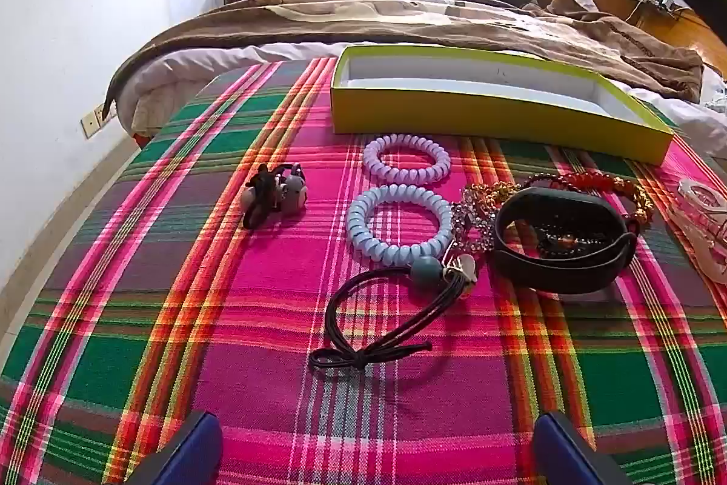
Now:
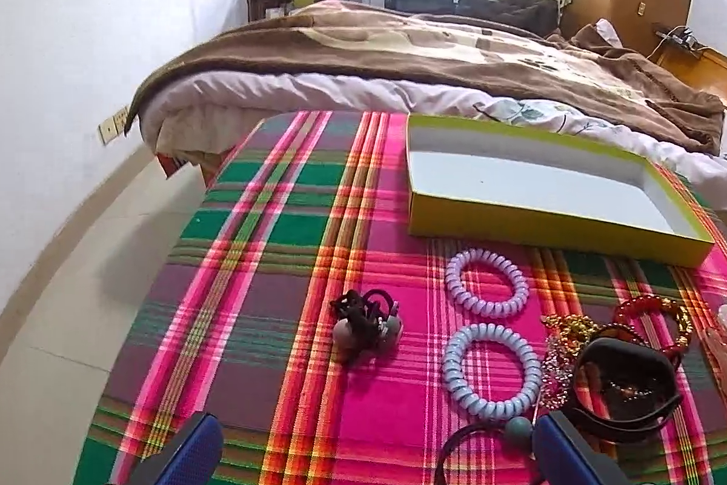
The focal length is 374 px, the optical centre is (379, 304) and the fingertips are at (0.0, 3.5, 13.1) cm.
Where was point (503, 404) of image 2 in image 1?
[408, 247]
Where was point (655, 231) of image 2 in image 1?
[598, 115]
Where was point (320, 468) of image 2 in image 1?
[207, 316]
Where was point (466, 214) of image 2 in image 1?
[390, 105]
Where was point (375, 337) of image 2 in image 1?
[276, 197]
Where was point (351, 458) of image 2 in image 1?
[240, 304]
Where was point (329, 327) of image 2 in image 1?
[241, 202]
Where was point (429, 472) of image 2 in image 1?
[320, 316]
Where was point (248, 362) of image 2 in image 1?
[163, 239]
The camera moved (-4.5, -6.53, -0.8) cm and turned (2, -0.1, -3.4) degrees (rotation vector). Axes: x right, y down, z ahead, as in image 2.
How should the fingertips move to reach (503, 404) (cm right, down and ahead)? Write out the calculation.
Same point in image 1: (408, 247)
Lens distortion: small
Without the rotation = (408, 247) rotated by (-2, 0.1, 3.4) degrees = (411, 262)
Disparity in y = 262 - 404 = -142 px
Pixels from centre = 262 - 304 = -42 px
Depth = (focal length · move down - pixels from centre · move ahead) / disparity = (374 · (-6.53) - (-42) · (-0.8)) / (-142) = (-2442.22 - 33.6) / (-142) = -2475.82 / (-142) = 17.4 cm
Right of the camera ≈ 6.2 cm
Down from the camera ≈ 5.0 cm
Offset = (right, down, depth) - fingertips = (6.2, 5.0, 17.4) - (0.0, 3.5, 13.1) = (6.2, 1.5, 4.3) cm
Would the fingertips close on that exact spot? no
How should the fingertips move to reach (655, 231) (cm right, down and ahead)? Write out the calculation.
Same point in image 1: (598, 115)
Lens distortion: too large to triangulate
Depth ≈ 22.5 cm
Right of the camera ≈ 21.2 cm
Down from the camera ≈ -5.6 cm
Offset = (right, down, depth) - fingertips = (21.2, -5.6, 22.5) - (0.0, 3.5, 13.1) = (21.2, -9.1, 9.4) cm
Would the fingertips close on that exact spot? no
